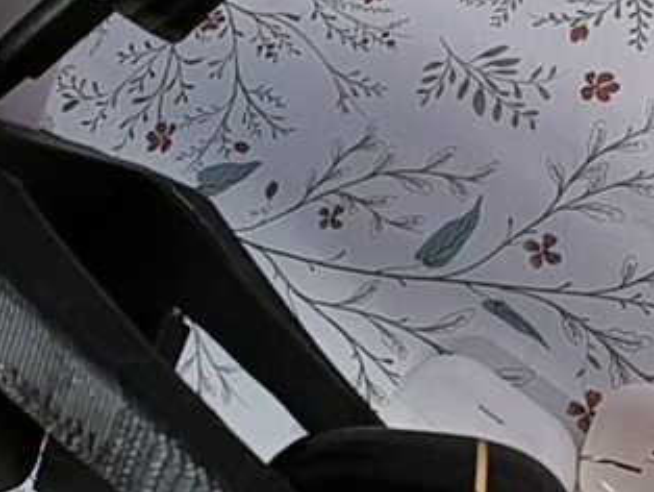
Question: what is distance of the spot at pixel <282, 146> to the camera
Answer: Looks like 31.6 centimetres.

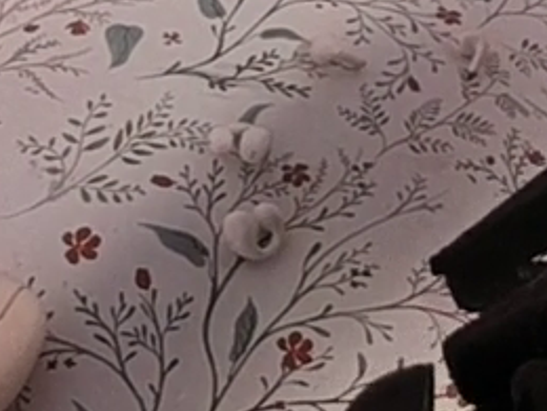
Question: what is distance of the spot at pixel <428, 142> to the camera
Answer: Looks like 36.5 centimetres.

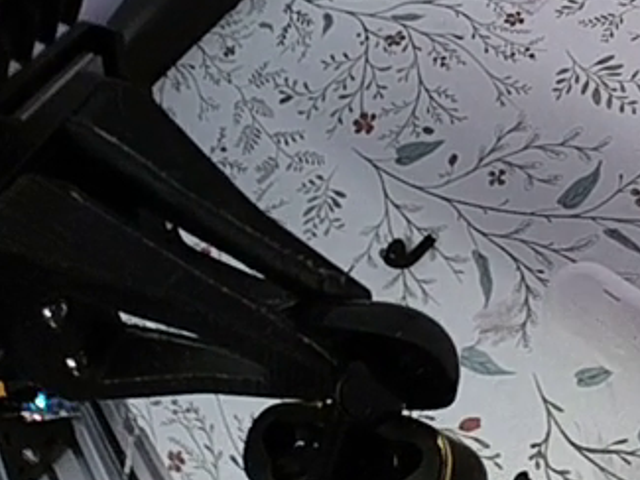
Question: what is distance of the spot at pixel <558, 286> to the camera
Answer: Looks like 31.0 centimetres.

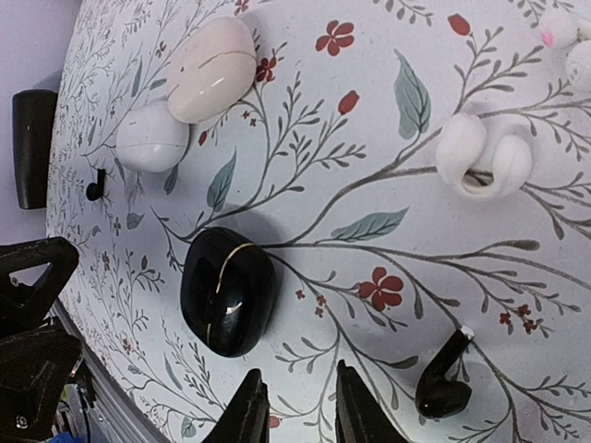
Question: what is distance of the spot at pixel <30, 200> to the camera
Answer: Looks like 42.5 centimetres.

